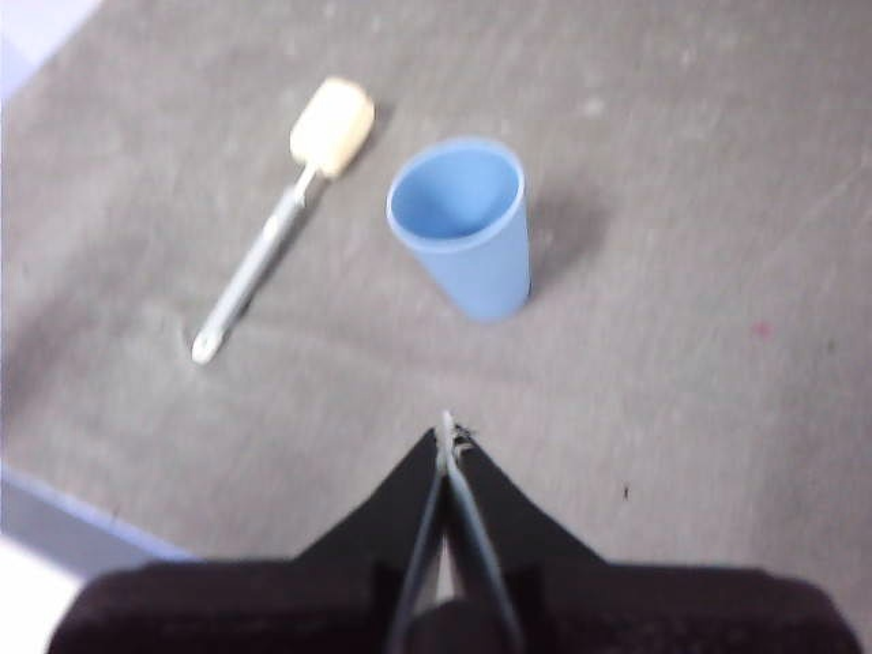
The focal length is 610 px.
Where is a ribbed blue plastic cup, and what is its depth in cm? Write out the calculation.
Location: (455, 200)
Opposite edges: (452, 141), (463, 310)
Span in the image = √((463 − 452)² + (310 − 141)²) = 169 px
True span ≈ 11.0 cm
Depth = focal length × true span / span in the image = 610 × 11.0 / 169 = 39.7 cm
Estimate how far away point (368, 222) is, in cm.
51.2
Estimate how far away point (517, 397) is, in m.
0.398
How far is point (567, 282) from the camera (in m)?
0.430
